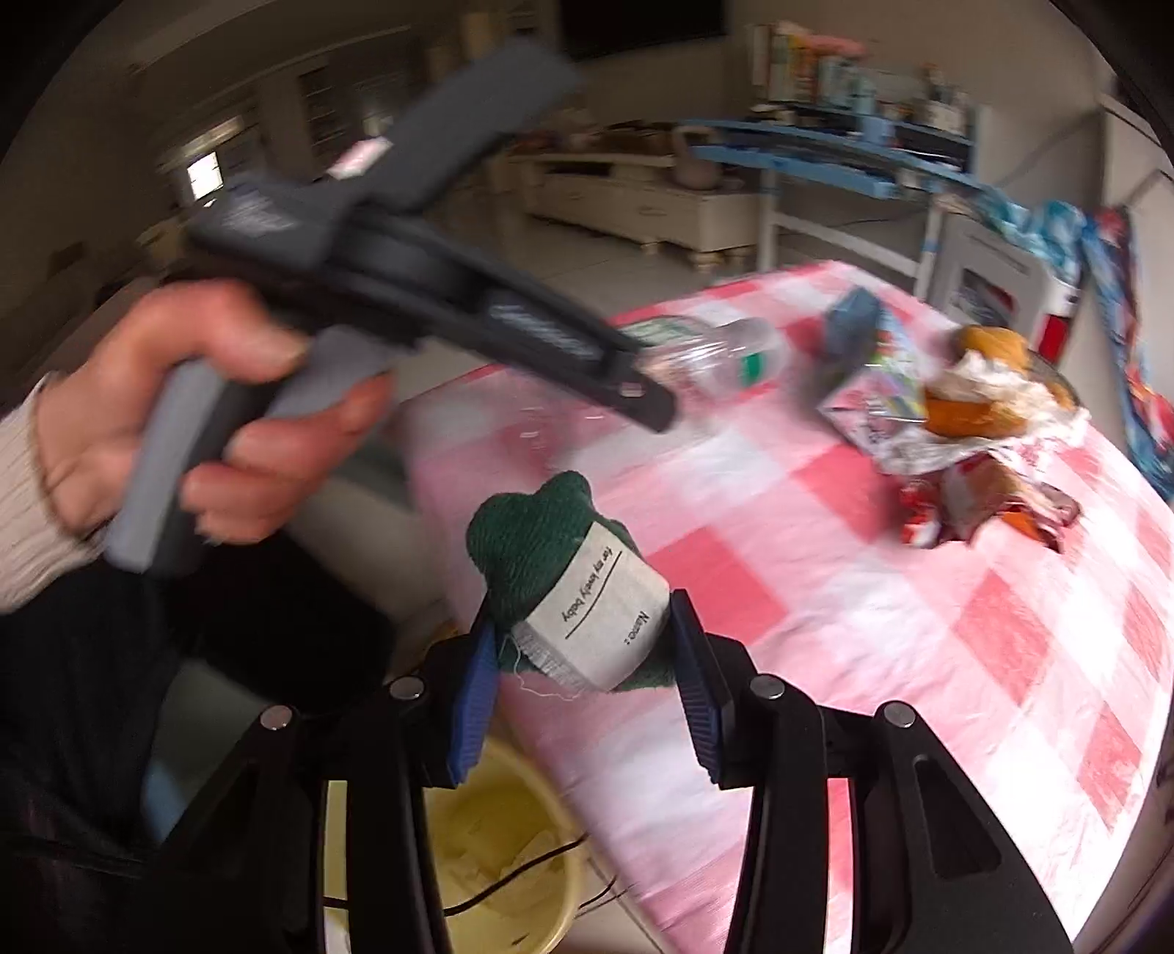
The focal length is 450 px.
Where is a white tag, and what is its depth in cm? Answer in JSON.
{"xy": [601, 617], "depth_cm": 10.9}
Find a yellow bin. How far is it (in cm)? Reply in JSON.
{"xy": [486, 826], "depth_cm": 42.5}
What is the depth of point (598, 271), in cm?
156.4
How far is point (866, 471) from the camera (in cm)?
21.1
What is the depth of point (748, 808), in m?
0.11
